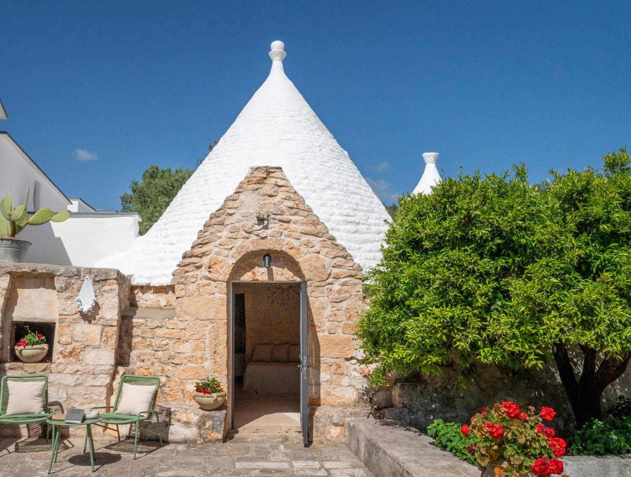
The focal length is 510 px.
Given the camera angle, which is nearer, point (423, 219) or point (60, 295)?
point (423, 219)

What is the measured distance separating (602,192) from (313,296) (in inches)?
139

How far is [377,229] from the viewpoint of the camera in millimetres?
9120

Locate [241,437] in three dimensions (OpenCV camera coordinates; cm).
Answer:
(-96, 258, 665)

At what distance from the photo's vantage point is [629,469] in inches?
178

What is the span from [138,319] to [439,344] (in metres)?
4.05

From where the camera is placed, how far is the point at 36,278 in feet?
22.3

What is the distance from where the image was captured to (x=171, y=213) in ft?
31.2

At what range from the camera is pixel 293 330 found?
1186cm

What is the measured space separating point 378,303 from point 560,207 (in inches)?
85.0

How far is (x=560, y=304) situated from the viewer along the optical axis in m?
4.65

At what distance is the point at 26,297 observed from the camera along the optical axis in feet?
22.2

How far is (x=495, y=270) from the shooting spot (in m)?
5.07

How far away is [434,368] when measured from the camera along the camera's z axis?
5297 millimetres

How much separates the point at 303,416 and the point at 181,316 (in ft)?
6.62

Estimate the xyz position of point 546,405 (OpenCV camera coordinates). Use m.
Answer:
(2.88, 2.09, 6.42)

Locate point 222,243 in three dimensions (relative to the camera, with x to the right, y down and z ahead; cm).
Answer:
(-121, 6, 666)

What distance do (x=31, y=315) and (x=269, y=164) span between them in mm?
4307

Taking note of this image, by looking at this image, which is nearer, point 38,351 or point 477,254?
point 477,254

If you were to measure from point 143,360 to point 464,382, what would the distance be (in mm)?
4111

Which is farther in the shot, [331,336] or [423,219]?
[331,336]
